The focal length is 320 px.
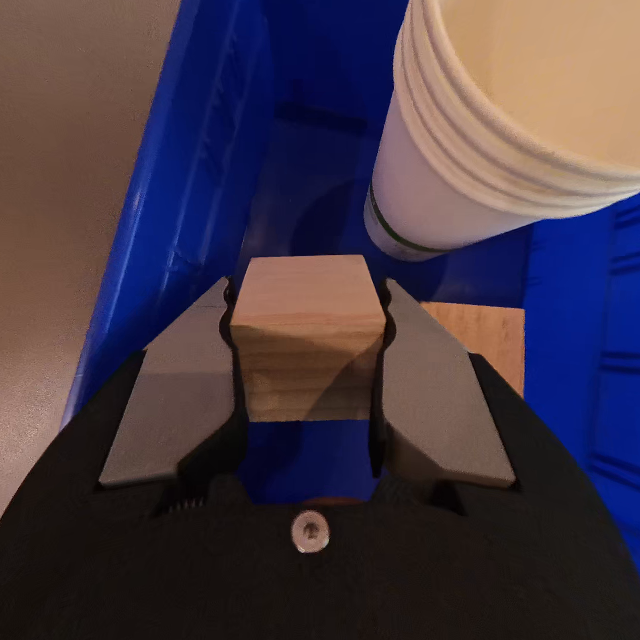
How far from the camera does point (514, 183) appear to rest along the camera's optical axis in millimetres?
87

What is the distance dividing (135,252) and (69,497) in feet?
0.23

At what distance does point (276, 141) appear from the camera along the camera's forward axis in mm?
203

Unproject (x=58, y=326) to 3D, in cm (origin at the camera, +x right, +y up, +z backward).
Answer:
(-15.7, -0.4, -18.8)

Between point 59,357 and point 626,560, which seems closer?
point 626,560

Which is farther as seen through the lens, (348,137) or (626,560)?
(348,137)

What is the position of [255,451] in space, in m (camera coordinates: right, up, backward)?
(-0.038, -0.077, -0.191)

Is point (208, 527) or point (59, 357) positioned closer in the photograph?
point (208, 527)

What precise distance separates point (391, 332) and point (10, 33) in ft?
1.00

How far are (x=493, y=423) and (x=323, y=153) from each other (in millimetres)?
190

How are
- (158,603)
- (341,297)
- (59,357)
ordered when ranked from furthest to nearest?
(59,357), (341,297), (158,603)

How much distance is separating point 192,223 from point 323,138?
4.80 inches

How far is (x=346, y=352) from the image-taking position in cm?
10.8

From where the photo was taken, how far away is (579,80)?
0.369 ft

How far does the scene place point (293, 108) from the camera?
205 millimetres

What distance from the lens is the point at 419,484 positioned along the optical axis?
0.07 metres

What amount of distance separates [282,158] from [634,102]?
0.534 feet

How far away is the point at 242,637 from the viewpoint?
0.135ft

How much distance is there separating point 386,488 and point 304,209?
0.578ft

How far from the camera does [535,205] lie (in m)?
0.10

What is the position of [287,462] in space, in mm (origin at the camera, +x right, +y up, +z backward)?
(-20, -83, -193)

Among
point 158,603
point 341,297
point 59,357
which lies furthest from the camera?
point 59,357

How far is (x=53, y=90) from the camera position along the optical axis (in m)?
0.20
